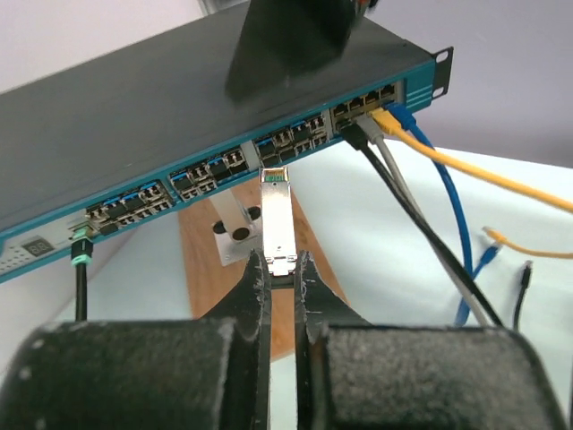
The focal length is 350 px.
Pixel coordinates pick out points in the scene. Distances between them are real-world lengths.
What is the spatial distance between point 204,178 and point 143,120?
9.3 centimetres

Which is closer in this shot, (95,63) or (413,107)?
(413,107)

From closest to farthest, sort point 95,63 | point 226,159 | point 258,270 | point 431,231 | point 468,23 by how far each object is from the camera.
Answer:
point 258,270
point 431,231
point 226,159
point 95,63
point 468,23

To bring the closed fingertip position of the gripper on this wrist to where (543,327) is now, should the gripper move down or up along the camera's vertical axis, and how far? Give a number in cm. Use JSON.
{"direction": "down", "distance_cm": 11.3}

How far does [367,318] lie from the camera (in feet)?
1.537

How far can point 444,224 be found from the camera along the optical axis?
0.533m

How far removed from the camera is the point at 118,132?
30.0 cm

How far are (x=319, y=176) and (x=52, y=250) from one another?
467mm

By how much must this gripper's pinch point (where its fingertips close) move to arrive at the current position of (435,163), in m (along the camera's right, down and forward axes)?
(0.105, -0.056, 0.097)

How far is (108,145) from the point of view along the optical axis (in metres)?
0.290

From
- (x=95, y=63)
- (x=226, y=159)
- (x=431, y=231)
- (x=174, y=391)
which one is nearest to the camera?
(x=174, y=391)

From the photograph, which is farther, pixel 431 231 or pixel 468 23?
pixel 468 23

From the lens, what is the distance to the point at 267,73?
0.311 metres

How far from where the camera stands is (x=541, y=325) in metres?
0.415

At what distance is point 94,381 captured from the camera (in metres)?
0.031

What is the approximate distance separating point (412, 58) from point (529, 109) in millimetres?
429

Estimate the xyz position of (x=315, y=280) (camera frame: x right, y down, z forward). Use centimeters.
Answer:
(0.8, 1.9, 10.7)

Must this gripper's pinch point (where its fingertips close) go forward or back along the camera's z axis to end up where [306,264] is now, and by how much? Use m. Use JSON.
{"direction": "back", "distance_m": 0.025}

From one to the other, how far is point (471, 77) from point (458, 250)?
0.982ft

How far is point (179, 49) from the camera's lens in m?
0.390

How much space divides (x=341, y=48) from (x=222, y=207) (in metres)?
0.260

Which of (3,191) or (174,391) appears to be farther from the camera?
(3,191)

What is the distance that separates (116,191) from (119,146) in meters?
0.053

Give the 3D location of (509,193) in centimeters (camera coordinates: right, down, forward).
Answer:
(34.1, -3.8, 53.6)

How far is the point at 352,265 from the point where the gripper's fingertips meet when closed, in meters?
0.391

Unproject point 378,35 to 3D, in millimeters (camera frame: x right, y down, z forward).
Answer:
(81, -165, 315)

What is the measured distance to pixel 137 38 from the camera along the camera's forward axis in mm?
587
